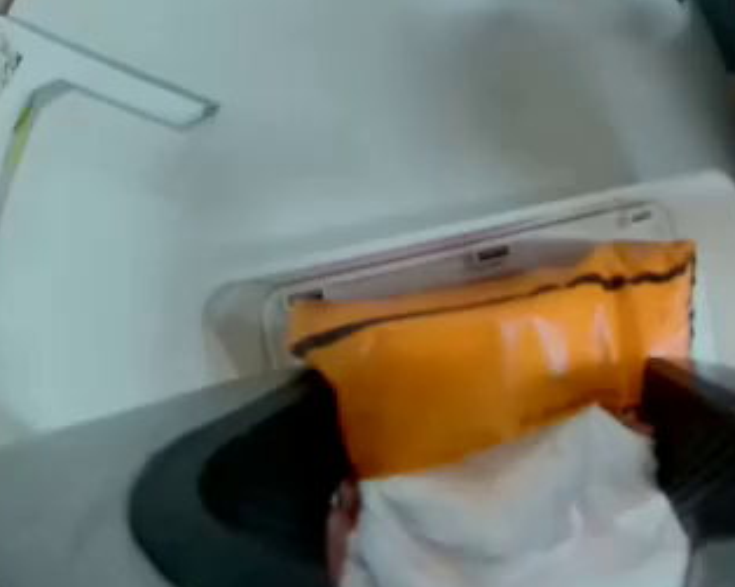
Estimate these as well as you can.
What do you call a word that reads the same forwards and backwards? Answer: A word that reads the same in both directions is called a palindrome.
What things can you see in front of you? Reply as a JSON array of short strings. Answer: ["orange packet with a dark line along its edge", "crumpled white material", "pale surface with a recessed panel", "dark gripper fingers"]
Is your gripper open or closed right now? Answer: Open, with its fingers apart
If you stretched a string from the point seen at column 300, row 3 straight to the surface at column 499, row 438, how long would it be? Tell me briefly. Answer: Roughly 23.0 centimeters.
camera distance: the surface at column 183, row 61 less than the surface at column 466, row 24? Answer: No.
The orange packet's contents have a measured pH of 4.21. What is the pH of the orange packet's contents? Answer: The contents of the orange packet have a pH of 4.21.
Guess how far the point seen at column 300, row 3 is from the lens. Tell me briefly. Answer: 16.6 centimeters, roughly.
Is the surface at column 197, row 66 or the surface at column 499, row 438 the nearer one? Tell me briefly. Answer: Should be the surface at column 499, row 438.
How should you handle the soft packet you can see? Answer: Grip it gently and evenly from both sides so that it doesn't get crushed or torn.
